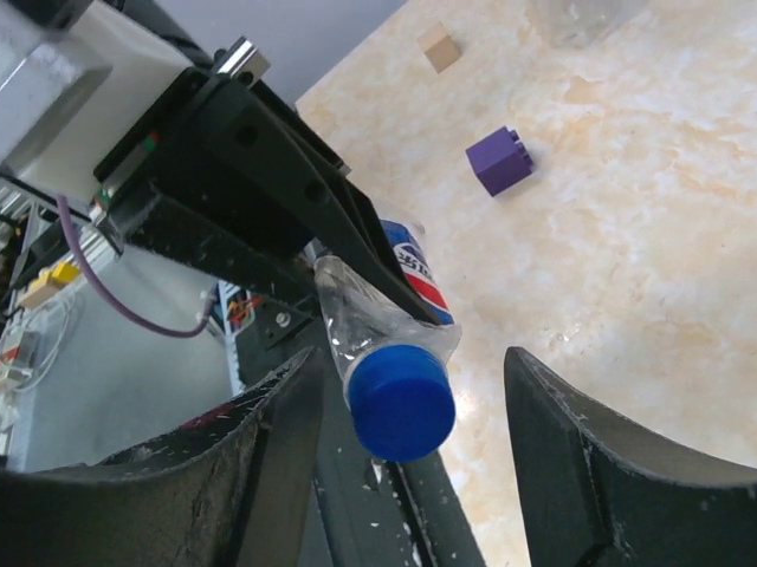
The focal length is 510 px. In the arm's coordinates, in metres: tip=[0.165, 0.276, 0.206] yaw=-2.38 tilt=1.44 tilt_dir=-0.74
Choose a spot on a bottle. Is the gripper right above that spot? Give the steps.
Bottle: at (392, 351)
Spot straight below the gripper: (414, 357)
Error right in the picture ≈ -0.005 m
Error up in the picture ≈ 0.001 m
Picture right, in the arm's axes = (cos(yaw), sin(yaw)) = (cos(-2.38), sin(-2.38)) = (-0.724, -0.690)
Picture up, in the arm's axes = (-sin(yaw), cos(yaw)) = (0.690, -0.724)
Move = error right × picture right + error up × picture up = -0.005 × (-0.724, -0.690) + 0.001 × (0.690, -0.724) = (0.004, 0.003) m
Goal = tip + move = (0.165, 0.276) + (0.004, 0.003) = (0.169, 0.279) m
Length of the move = √(0.004² + 0.003²) = 0.005 m
Lined up (within 0.02 m)? 0.005 < 0.02, so yes
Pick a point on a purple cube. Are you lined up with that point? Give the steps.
Purple cube: at (499, 156)
Spot straight below the gripper: (414, 357)
Error right in the picture ≈ -0.019 m (measured parallel to the ground, though from here the point appears right of the landing spot)
Error up in the picture ≈ 0.235 m
Picture right, in the arm's axes = (cos(yaw), sin(yaw)) = (cos(-2.38), sin(-2.38)) = (-0.724, -0.690)
Picture up, in the arm's axes = (-sin(yaw), cos(yaw)) = (0.690, -0.724)
Move = error right × picture right + error up × picture up = -0.019 × (-0.724, -0.690) + 0.235 × (0.690, -0.724) = (0.176, -0.157) m
Goal = tip + move = (0.165, 0.276) + (0.176, -0.157) = (0.341, 0.119) m
Length of the move = √(0.176² + (-0.157)²) = 0.236 m
Lined up (within 0.02 m)? 0.236 ≥ 0.02, so no
